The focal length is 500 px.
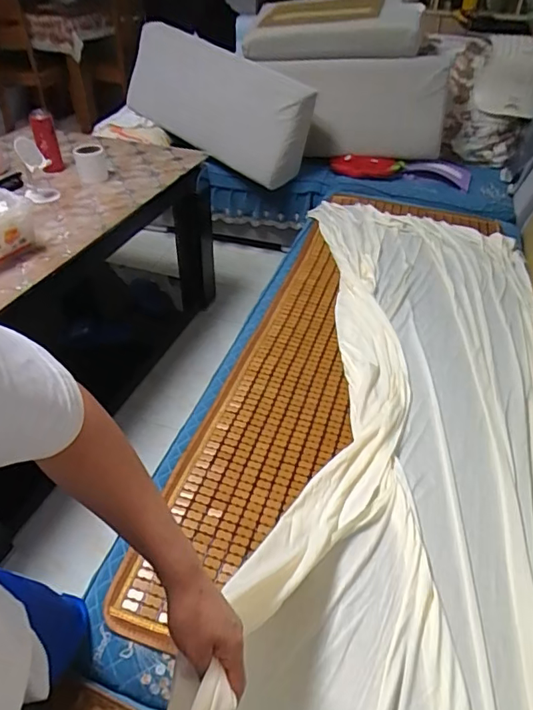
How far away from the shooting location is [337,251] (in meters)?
1.702

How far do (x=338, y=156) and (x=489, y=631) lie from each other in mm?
1923

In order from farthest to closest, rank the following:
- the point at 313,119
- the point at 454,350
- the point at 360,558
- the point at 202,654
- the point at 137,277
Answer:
the point at 137,277
the point at 313,119
the point at 454,350
the point at 360,558
the point at 202,654

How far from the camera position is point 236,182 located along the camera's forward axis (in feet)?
6.953

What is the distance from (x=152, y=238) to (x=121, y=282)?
0.872ft

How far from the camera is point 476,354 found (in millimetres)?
1333

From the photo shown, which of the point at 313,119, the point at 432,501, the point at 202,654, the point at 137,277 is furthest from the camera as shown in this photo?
the point at 137,277

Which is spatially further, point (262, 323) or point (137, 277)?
point (137, 277)

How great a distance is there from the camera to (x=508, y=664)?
77.0cm

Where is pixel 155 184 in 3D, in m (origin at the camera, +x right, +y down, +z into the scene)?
(-0.327, -0.504, 1.489)

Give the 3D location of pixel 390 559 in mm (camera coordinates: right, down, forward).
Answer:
(219, 359, 888)

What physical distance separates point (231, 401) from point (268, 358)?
176mm

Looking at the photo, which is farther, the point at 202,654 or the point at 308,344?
the point at 308,344

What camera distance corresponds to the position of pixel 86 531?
1341 mm

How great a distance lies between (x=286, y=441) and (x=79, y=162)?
1.042 meters

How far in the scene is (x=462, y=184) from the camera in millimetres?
2303

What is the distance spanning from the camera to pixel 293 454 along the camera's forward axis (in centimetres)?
107.8

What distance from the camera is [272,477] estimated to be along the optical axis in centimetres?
102.3

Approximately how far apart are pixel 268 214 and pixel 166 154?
0.687 meters

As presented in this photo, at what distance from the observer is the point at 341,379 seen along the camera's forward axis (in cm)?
125.4

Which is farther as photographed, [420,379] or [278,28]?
[278,28]

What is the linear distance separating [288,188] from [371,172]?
0.396m

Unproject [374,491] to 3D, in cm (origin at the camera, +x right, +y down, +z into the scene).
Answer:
(20.9, 26.6, 98.2)
